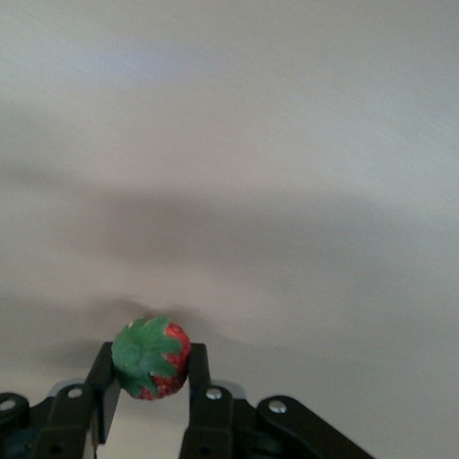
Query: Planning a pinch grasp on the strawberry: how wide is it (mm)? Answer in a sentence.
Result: It measures about 29 mm.
